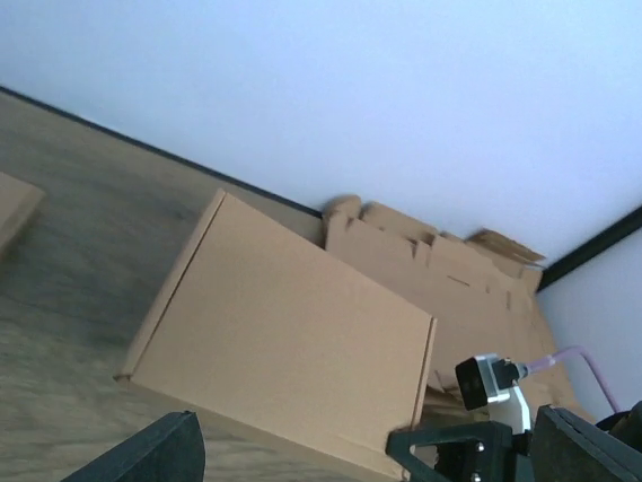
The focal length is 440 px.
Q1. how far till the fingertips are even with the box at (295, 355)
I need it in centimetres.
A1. 17.5

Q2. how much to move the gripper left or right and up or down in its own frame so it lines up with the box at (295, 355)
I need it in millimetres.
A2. left: 48 / down: 102

